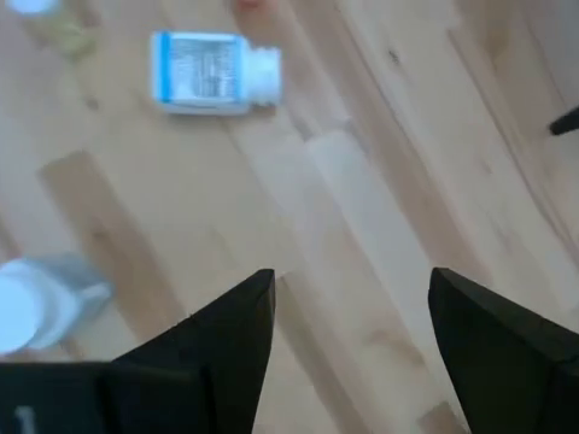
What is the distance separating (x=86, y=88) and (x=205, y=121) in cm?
8.7

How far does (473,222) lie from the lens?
12.54 inches

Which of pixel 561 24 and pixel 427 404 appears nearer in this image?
pixel 427 404

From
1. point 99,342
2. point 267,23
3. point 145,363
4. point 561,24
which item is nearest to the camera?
point 145,363

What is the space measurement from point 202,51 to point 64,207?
147 millimetres

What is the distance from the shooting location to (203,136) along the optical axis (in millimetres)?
301

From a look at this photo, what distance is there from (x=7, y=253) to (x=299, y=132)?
0.735 feet

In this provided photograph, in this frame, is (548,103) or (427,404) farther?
(548,103)

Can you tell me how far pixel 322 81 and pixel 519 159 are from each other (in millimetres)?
184

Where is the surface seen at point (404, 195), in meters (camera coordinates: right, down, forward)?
(0.095, -0.017, 0.314)

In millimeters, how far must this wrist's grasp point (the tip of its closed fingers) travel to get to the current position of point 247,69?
205

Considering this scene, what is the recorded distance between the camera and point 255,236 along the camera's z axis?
30.1 centimetres

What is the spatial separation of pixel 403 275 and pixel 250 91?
0.183 m

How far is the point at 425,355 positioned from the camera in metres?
0.308

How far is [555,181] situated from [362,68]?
7.81 inches

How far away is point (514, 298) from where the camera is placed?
12.53 inches

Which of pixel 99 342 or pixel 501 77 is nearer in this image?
pixel 99 342

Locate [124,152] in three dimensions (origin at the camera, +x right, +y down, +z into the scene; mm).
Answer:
(-119, -47, 295)

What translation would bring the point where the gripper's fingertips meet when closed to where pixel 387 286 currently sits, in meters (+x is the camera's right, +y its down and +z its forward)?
(0.060, 0.037, 0.201)

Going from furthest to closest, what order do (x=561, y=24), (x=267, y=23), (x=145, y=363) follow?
(x=561, y=24), (x=267, y=23), (x=145, y=363)

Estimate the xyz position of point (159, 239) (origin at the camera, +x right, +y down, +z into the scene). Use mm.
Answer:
(-94, 16, 294)

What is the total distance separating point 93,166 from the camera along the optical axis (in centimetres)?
29.3

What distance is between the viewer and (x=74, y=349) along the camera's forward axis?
0.935 feet

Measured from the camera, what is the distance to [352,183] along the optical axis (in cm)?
31.1

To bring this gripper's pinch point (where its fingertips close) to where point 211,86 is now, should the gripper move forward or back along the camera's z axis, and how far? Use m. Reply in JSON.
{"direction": "forward", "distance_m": 0.158}

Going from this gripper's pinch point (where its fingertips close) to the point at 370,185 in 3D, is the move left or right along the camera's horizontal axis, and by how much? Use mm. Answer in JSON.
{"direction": "right", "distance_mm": 47}

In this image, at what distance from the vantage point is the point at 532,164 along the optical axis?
0.327 metres
